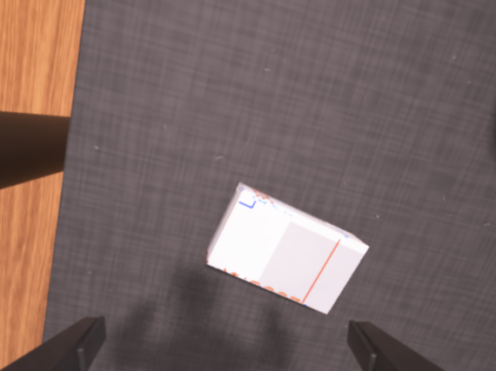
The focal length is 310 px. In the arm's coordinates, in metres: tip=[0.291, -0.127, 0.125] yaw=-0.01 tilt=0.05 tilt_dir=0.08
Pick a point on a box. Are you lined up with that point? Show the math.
Box: at (283, 249)
Spot straight below the gripper: (217, 217)
Gap right in the image ≈ 0.043 m
Gap up in the image ≈ -0.015 m
Image right, in the arm's axes = (cos(yaw), sin(yaw)) = (cos(-0.01), sin(-0.01)) = (1.000, -0.010)
Image up, in the arm's axes = (-sin(yaw), cos(yaw)) = (0.010, 1.000)
Move = gap right · image right + gap up · image up = 0.043 · (1.000, -0.010) + (-0.015) · (0.010, 1.000) = (0.043, -0.015) m
New position = tip + move = (0.291, -0.127) + (0.043, -0.015) = (0.334, -0.142) m
Length of the move = √(0.043² + (-0.015)²) = 0.046 m
Lined up (within 0.02 m)? 0.046 ≥ 0.02, so no
